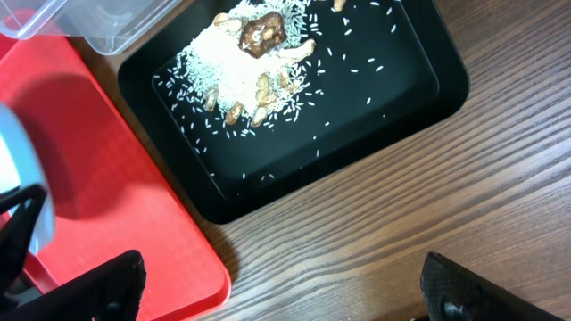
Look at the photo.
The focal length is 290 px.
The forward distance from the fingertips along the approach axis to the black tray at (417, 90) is 19.0 centimeters.
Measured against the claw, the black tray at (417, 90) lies right.
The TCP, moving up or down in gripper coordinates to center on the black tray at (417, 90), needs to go 2.0 centimeters up.
